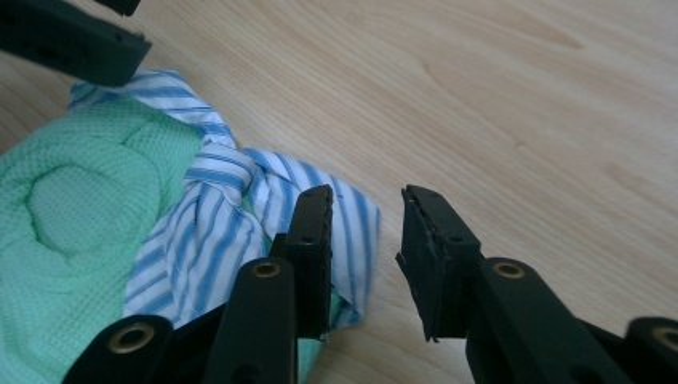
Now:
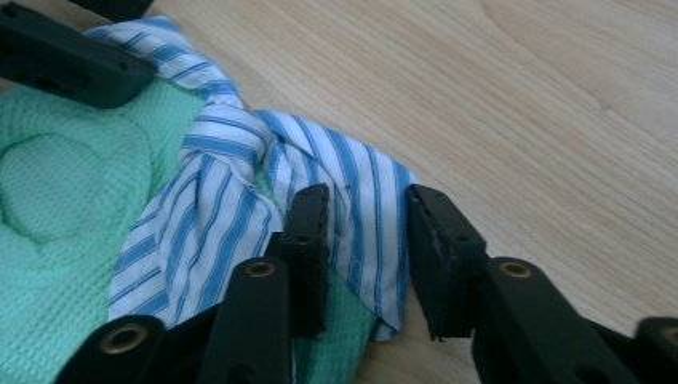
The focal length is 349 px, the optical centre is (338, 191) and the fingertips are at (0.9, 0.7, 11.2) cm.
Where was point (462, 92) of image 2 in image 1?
[406, 132]
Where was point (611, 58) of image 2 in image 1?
[523, 105]
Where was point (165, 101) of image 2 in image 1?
[172, 140]
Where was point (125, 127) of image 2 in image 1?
[138, 160]
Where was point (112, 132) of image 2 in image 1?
[126, 163]
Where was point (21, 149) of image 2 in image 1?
[49, 179]
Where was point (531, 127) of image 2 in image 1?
[460, 159]
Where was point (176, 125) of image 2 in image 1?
[180, 160]
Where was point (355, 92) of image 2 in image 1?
[321, 134]
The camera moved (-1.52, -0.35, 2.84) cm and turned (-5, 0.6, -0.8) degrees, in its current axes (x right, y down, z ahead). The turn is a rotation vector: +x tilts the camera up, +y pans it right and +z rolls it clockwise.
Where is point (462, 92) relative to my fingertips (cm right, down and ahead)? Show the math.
Match in image 1: (406, 132)
Lens distortion: small
Corrected for the turn = (406, 132) rotated by (5, -0.6, 0.8) degrees = (404, 101)
Parallax in x = 404 − 462 = -58 px
Pixels from centre = 404 − 338 = 66 px
Depth = (focal length × move right − pixels from centre × move ahead) ÷ parallax = (349 × (-1.52) − 66 × 2.84) ÷ (-58) = (-530.48 − 187.44) ÷ (-58) = -717.92 ÷ (-58) = 12.4 cm
Right of the camera = (x − centre x) × depth ÷ focal length = (462 − 338) × 12.4 ÷ 349 = 4.4 cm
Down from the camera = (y − centre y) × depth ÷ focal length = (92 − 191) × 12.4 ÷ 349 = -3.5 cm
Offset = (right, down, depth) − fingertips = (4.4, -3.5, 12.4) − (0.9, 0.7, 11.2) = (3.5, -4.2, 1.2) cm
Between the fingers? no
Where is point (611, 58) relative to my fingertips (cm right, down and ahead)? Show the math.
Match in image 1: (523, 105)
Lens distortion: small
Corrected for the turn = (523, 105) rotated by (5, -0.6, 0.8) degrees = (524, 75)
Parallax in x = 524 − 611 = -87 px
Pixels from centre = 524 − 338 = 186 px
Depth = (focal length × move right − pixels from centre × move ahead) ÷ parallax = (349 × (-1.52) − 186 × 2.84) ÷ (-87) = (-530.48 − 528.24) ÷ (-87) = -1058.72 ÷ (-87) = 12.2 cm
Right of the camera ≈ 9.7 cm
Down from the camera ≈ -4.7 cm
Offset = (right, down, depth) − fingertips = (9.7, -4.7, 12.2) − (0.9, 0.7, 11.2) = (8.8, -5.4, 1.0) cm
Between the fingers? no
